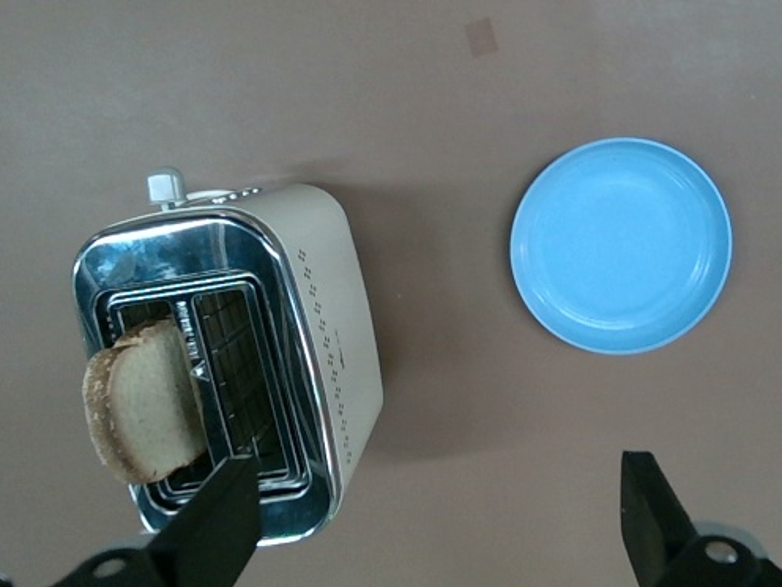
Input: From the wrist camera's view, toward which side should the blue plate at (620, 246) be moved to get in line with the gripper?
Output: left
Input: In the displayed image, does the slice lie down or up relative to the blue plate at (620, 246)?
Output: down
Input: To reach the slice in this image, which way should the toaster go vertically?
Output: down
Input: Judging by the photo, is the toaster more to the left or more to the right than the blue plate at (620, 246)?
Output: left
Input: To place the slice at the blue plate at (620, 246), which direction across the image would it travel, left or right?
Output: right
Input: Does forward motion of 30 centimetres put the gripper's fingertips on the near side of the point level with the blue plate at (620, 246)?
Output: yes
